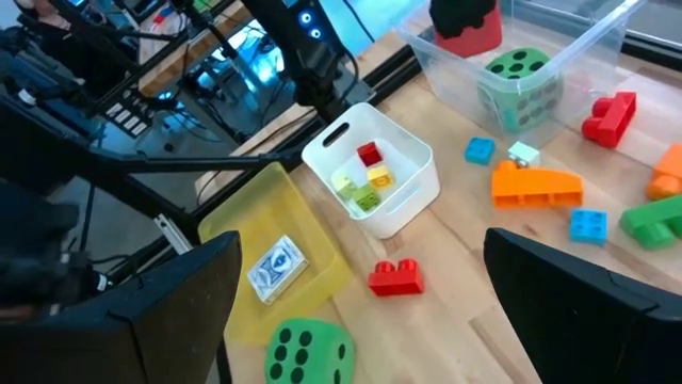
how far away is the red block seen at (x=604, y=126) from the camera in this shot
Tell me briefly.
The estimated depth of the red block seen at (x=604, y=126) from the camera is 16.1 in.
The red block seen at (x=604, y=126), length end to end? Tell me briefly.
The estimated length of the red block seen at (x=604, y=126) is 2.7 in.
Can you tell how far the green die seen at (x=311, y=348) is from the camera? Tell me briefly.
The green die seen at (x=311, y=348) has a depth from the camera of 15.0 in.
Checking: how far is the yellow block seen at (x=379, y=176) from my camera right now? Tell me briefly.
The yellow block seen at (x=379, y=176) appears at a camera distance of 20.8 in.
